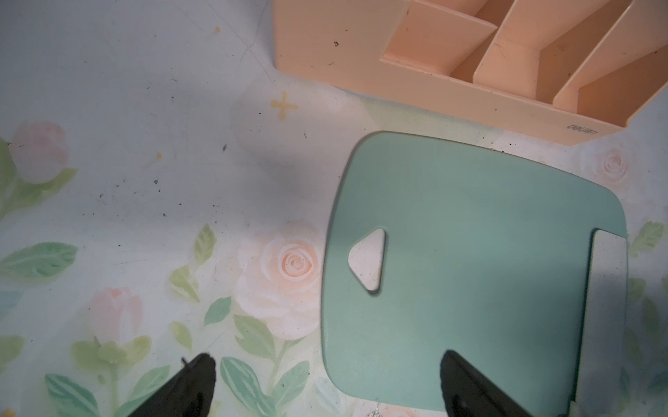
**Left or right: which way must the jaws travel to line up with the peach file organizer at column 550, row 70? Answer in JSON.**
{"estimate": "right"}

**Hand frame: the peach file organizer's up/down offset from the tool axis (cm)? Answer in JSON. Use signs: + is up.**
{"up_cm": 10.2}

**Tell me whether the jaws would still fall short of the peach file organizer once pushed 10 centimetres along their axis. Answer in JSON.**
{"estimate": true}

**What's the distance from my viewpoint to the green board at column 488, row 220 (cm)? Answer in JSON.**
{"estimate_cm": 24.2}

